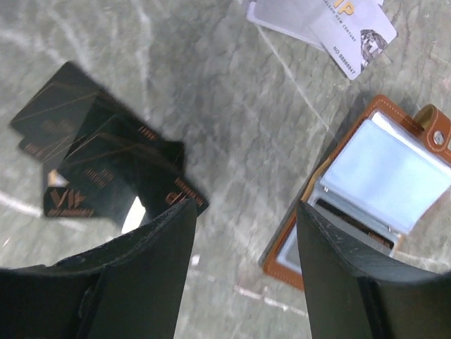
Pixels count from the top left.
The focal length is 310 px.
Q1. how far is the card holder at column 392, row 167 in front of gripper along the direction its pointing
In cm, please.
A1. The card holder is 6.5cm ahead.

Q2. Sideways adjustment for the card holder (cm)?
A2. Probably 10.6cm right.

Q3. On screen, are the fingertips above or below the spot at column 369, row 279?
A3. In the image, the fingertips are above the spot at column 369, row 279.

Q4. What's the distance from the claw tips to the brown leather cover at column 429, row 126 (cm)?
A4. The gap is 14.9cm.

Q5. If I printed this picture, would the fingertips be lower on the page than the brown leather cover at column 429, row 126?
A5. Yes.

